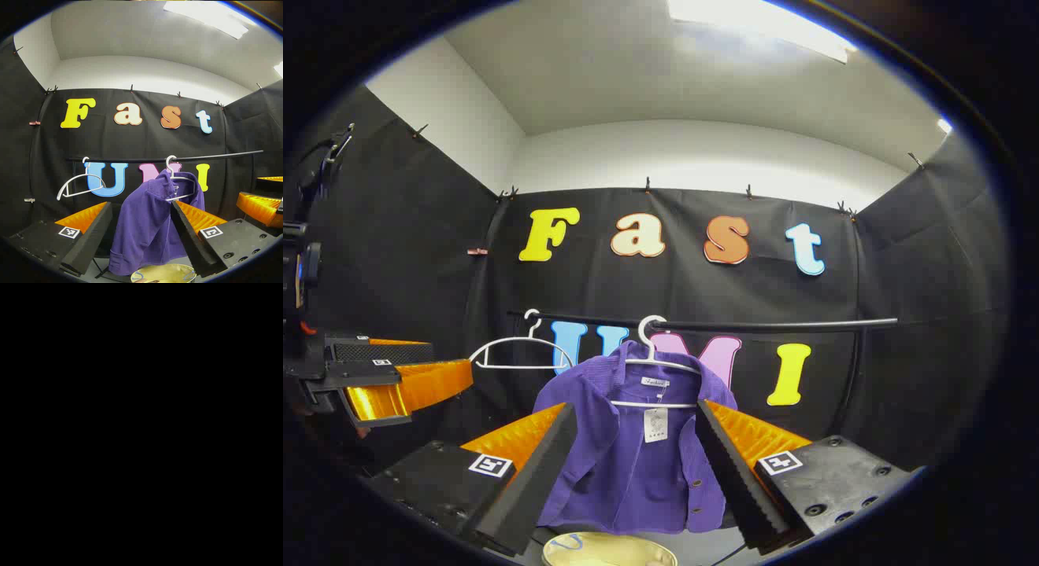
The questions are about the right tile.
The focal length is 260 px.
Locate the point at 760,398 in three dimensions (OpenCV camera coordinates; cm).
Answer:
(39.4, 50.0, 83.3)

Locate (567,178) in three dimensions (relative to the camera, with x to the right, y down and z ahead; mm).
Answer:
(-706, -941, 1725)

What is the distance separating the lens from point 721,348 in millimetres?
906

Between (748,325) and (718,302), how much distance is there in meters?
0.59

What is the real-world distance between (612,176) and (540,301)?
121.2 cm

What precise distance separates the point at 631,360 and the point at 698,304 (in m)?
0.58

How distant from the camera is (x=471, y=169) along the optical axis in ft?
4.46

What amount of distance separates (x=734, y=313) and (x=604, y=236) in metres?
0.65

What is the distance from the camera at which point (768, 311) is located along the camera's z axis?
94.4 centimetres

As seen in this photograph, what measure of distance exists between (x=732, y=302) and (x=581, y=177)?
1.53 metres

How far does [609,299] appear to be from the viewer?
97.5 centimetres

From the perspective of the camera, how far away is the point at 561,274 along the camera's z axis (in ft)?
3.32

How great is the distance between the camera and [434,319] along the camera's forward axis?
28.87 inches

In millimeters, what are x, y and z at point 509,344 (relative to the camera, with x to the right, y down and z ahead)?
(-640, 300, 908)

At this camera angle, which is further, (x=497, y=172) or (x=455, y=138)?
(x=497, y=172)

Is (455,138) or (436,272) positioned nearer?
(436,272)

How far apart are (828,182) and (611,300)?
1.80 meters

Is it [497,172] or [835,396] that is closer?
[835,396]

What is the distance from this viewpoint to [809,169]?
1501mm

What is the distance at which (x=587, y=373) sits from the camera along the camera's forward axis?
0.38 meters

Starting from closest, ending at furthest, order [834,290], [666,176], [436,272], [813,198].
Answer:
[436,272], [834,290], [813,198], [666,176]

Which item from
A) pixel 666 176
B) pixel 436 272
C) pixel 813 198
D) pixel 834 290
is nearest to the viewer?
pixel 436 272

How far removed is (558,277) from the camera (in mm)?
1007
